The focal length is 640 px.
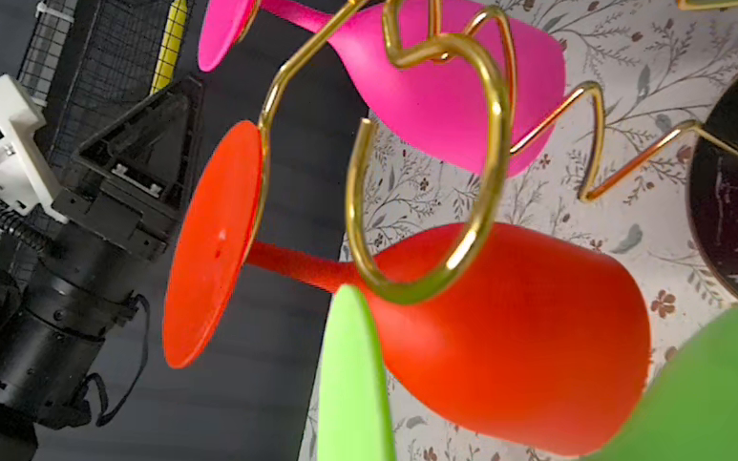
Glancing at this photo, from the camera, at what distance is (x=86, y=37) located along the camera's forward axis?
692 mm

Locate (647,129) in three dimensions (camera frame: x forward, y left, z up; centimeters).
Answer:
(44.4, -20.0, 6.9)

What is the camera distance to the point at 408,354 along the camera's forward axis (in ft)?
0.778

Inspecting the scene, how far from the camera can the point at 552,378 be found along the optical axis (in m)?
0.235

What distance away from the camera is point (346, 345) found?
0.127 meters

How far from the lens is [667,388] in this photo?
126 millimetres

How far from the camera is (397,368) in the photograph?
9.68 inches

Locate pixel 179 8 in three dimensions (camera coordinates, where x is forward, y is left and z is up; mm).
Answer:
(614, 182, 202)

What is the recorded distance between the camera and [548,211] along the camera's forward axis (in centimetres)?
51.2

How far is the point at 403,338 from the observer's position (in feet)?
0.772

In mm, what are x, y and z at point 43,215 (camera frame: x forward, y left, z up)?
(409, 199, 11)

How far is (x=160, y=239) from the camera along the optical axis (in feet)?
1.263

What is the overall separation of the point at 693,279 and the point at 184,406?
582mm
